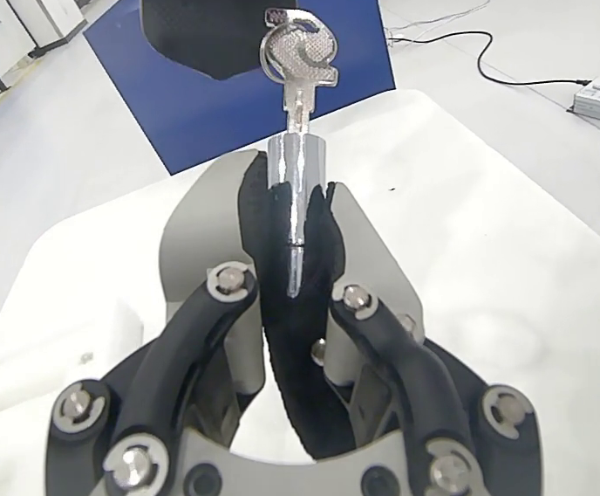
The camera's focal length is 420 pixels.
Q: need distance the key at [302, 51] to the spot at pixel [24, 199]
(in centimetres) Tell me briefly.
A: Going straight from the key at [302, 51] to the spot at pixel [24, 199] covers 252.6 centimetres.
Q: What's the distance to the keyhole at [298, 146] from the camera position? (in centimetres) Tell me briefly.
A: From the lens, the keyhole at [298, 146] is about 12.1 centimetres away.
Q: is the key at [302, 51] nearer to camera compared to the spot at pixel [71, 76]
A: yes
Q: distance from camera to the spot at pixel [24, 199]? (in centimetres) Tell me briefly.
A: The spot at pixel [24, 199] has a depth from the camera of 216.9 centimetres.
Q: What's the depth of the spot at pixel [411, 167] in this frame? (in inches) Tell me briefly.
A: The spot at pixel [411, 167] sits 17.6 inches from the camera.
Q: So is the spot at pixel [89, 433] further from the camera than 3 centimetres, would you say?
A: yes
